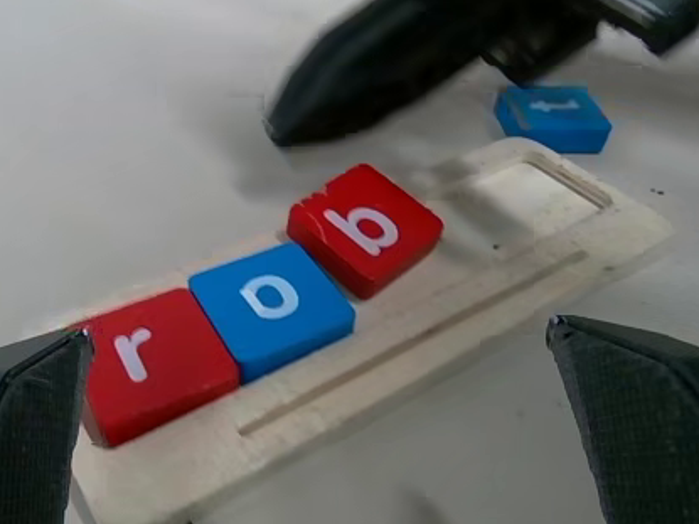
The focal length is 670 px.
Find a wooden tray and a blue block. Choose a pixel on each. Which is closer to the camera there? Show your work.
Wooden tray: pixel (516, 265), depth ≈ 17.4 cm
Blue block: pixel (553, 115), depth ≈ 21.6 cm
Depths: 17.4 < 21.6
Closer to the camera: wooden tray
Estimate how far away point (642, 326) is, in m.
0.160
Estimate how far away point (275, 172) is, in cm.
20.7
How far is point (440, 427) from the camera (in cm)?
14.0
